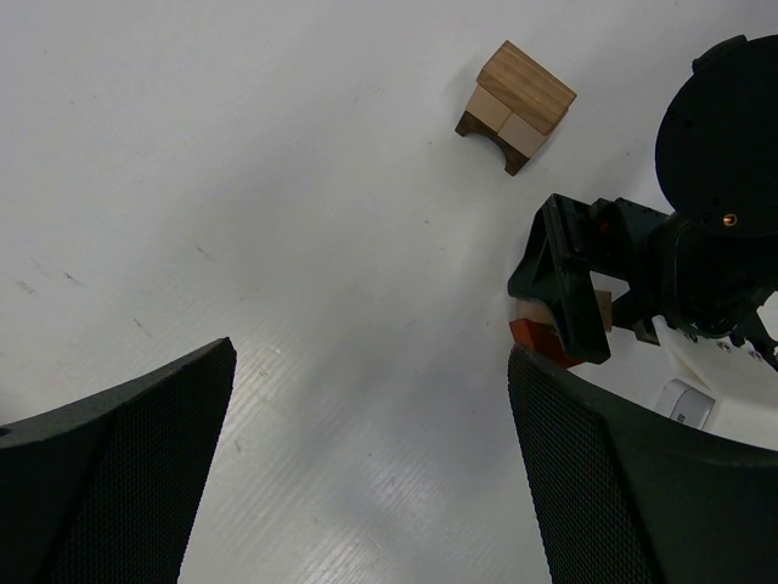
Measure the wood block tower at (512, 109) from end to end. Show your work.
Physical size ≈ 5.9 cm
Opposite edges: (477, 81), (546, 136)
Apparent size = √((546 - 477)² + (136 - 81)²) = 88 px
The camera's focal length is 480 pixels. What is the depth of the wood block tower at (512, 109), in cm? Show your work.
Depth = focal length × physical size / apparent size = 480 × 5.9 / 88 = 32.2 cm
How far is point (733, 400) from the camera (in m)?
0.18
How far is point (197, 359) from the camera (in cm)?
12.5
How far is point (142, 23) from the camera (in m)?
0.35
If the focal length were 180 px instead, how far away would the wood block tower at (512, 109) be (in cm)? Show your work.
Depth = focal length × physical size / apparent size = 180 × 5.9 / 88 = 12.1 cm
